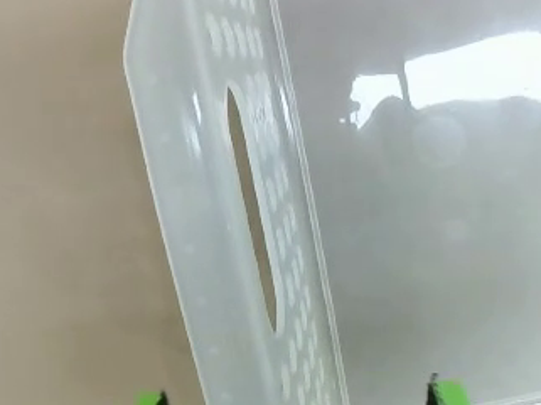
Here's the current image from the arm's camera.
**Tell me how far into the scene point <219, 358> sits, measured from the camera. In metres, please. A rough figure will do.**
0.11 metres.

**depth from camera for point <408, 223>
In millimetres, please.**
177 millimetres.

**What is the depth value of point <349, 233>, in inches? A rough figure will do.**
7 inches.

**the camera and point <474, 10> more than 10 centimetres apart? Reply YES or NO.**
YES.

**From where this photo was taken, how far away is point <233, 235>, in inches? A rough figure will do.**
4 inches.

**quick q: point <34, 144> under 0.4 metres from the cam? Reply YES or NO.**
YES.

